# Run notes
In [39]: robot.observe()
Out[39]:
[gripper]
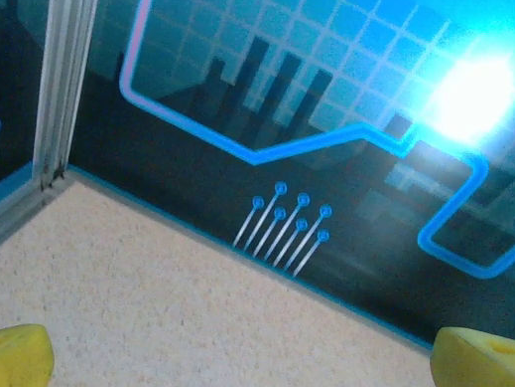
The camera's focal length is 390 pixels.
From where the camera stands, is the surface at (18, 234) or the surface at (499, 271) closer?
Of the surface at (18, 234) and the surface at (499, 271), the shallower in depth is the surface at (18, 234).
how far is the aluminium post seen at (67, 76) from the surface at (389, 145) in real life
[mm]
As the crow flies, the surface at (389, 145) to the aluminium post seen at (67, 76) is 437 millimetres.
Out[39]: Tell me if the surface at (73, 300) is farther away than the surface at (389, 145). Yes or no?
No
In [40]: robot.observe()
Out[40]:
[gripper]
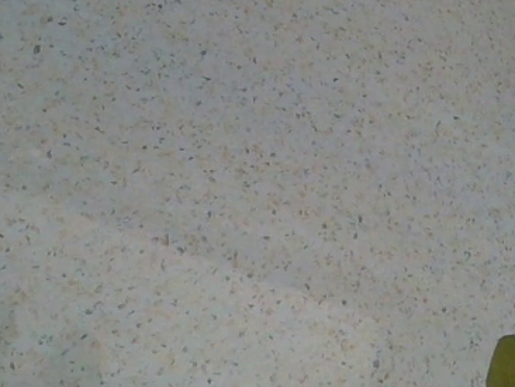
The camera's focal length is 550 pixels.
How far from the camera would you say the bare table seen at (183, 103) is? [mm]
The picture puts the bare table seen at (183, 103) at a depth of 307 millimetres.
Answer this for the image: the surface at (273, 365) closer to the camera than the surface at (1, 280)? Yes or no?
No
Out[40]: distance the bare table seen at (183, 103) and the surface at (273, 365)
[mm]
The 3D distance between the bare table seen at (183, 103) and the surface at (273, 365) comes to 151 millimetres.
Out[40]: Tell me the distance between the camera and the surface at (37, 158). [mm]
The z-distance from the camera to the surface at (37, 158) is 264 millimetres.
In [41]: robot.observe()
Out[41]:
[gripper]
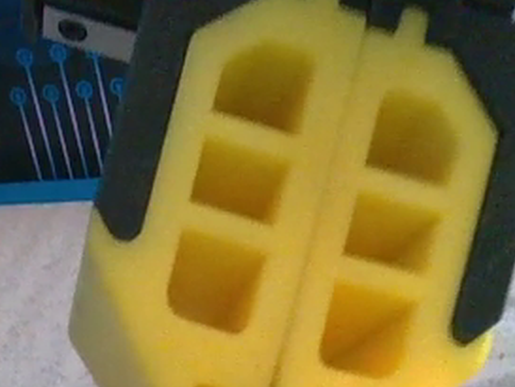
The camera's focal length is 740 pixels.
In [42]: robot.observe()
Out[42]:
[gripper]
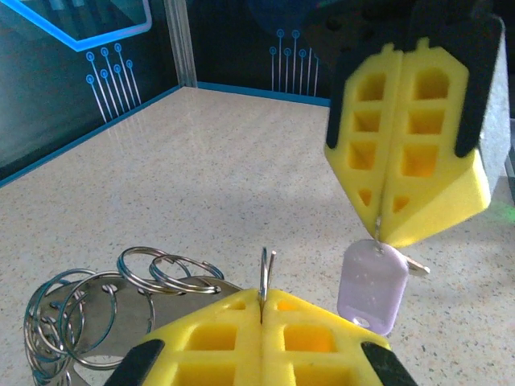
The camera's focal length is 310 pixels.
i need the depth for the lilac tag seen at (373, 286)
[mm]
The distance between the lens and the lilac tag seen at (373, 286) is 109 millimetres.
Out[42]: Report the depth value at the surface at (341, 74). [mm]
Judging by eye, the surface at (341, 74) is 118 millimetres from the camera.
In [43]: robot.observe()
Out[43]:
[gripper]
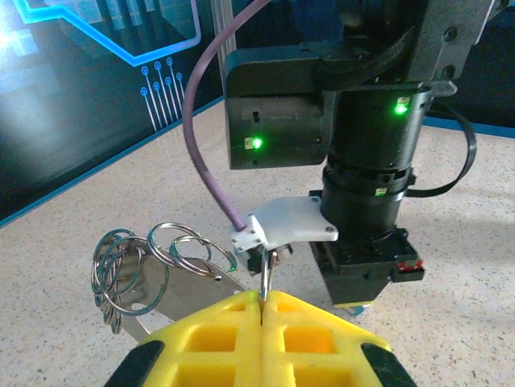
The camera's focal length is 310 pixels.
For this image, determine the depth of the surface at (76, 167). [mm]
The depth of the surface at (76, 167) is 594 millimetres.
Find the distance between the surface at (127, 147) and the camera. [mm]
The z-distance from the camera to the surface at (127, 147) is 677 millimetres.
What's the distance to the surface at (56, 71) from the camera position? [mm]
Seen from the camera, the surface at (56, 71) lies at a depth of 523 millimetres.
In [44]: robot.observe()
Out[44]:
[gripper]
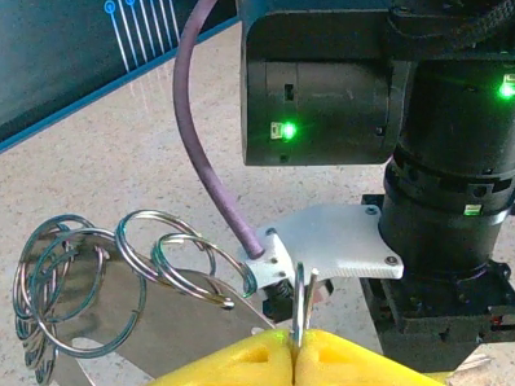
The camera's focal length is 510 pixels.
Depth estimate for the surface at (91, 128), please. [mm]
The surface at (91, 128) is at a depth of 595 millimetres.
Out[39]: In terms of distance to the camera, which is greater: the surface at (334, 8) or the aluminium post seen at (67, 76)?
Depth comparison of the surface at (334, 8) and the aluminium post seen at (67, 76): the farther is the aluminium post seen at (67, 76).
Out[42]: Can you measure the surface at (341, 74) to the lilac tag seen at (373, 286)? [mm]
Measured point to point, the surface at (341, 74) and the lilac tag seen at (373, 286) are 78 millimetres apart.
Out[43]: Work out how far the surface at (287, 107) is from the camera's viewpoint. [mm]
The distance between the lens and the surface at (287, 107) is 168 millimetres.
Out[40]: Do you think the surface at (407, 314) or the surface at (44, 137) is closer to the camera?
Checking the surface at (407, 314) against the surface at (44, 137), the one with less depth is the surface at (44, 137).
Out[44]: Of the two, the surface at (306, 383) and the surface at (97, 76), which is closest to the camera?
Comparing how far the surface at (306, 383) and the surface at (97, 76) are from the camera, the nearer is the surface at (306, 383).
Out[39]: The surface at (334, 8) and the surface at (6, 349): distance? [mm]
The estimated distance from the surface at (6, 349) to the surface at (334, 8) is 457 millimetres.
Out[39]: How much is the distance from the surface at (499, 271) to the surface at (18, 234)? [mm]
The real-world distance between the surface at (499, 271) and the surface at (18, 234) is approximately 657 millimetres.
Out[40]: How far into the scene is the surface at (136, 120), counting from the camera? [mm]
The camera sees the surface at (136, 120) at a depth of 292 millimetres.
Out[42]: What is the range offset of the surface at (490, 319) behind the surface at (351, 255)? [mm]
The depth of the surface at (490, 319) exceeds that of the surface at (351, 255) by 176 millimetres.
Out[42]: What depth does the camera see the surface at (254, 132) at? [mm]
The distance between the lens and the surface at (254, 132) is 597 millimetres.
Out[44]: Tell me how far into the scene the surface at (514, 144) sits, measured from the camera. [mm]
The picture puts the surface at (514, 144) at a depth of 191 millimetres.
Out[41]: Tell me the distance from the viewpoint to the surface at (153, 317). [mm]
The range from the camera to the surface at (153, 317) is 81 millimetres.
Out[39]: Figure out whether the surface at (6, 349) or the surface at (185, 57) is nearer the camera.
Depth-wise, of the surface at (185, 57) and the surface at (6, 349), the nearer is the surface at (6, 349).
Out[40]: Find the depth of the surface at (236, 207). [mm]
Measured from the camera, the surface at (236, 207) is 308 millimetres away.
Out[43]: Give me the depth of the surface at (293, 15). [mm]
The picture puts the surface at (293, 15) at a depth of 713 millimetres.
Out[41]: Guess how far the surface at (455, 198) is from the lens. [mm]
The distance from the camera to the surface at (455, 198) is 91 millimetres.
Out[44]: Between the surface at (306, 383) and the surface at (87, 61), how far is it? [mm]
The actual distance between the surface at (87, 61) and the surface at (306, 383) is close to 682 millimetres.
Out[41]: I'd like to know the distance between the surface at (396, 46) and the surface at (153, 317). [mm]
The surface at (396, 46) and the surface at (153, 317) sit about 43 millimetres from each other.
